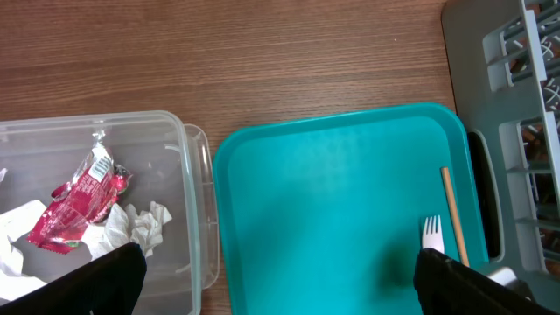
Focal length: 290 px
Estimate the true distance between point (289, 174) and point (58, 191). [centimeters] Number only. 25.4
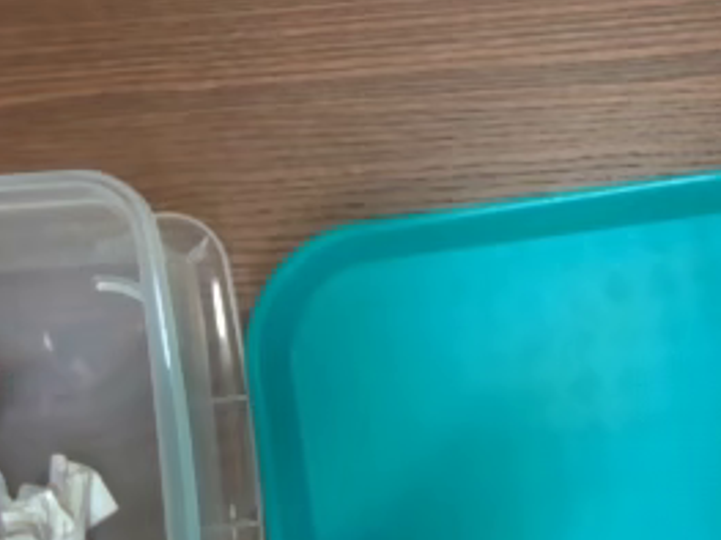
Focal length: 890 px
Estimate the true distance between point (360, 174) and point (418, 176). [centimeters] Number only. 2.2
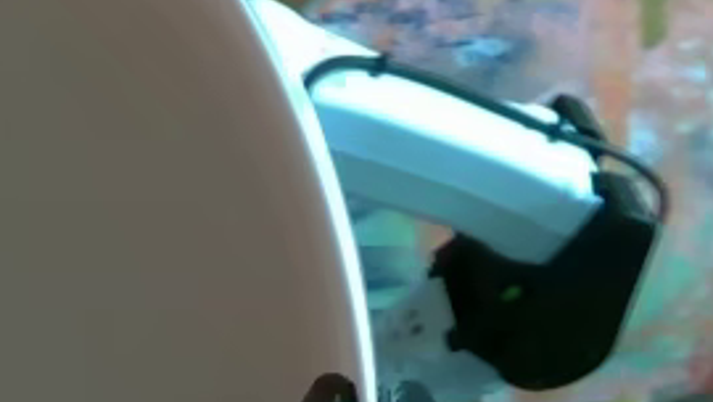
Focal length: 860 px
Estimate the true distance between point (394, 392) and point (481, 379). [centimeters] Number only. 39.0
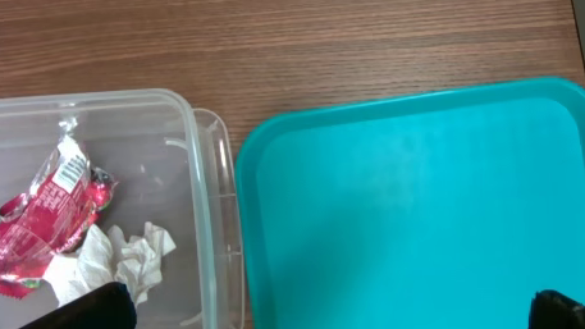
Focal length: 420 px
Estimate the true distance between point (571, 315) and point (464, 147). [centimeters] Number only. 27.6
